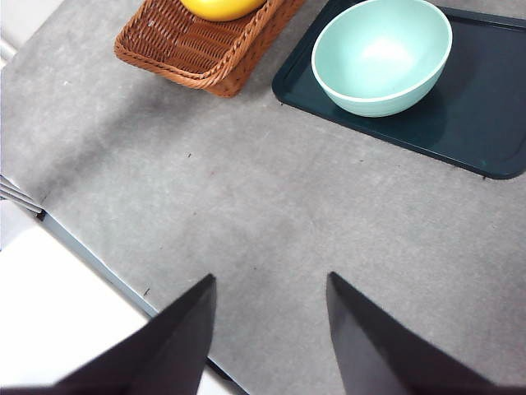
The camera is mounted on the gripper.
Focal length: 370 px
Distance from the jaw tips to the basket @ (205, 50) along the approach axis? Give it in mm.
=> 421 millimeters
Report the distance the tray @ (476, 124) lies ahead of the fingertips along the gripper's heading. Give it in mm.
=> 224 millimeters
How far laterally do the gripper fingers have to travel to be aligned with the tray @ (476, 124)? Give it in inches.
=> right: 7.1 inches
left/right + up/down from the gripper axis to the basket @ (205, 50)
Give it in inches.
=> left: 3.3 inches, up: 2.9 inches
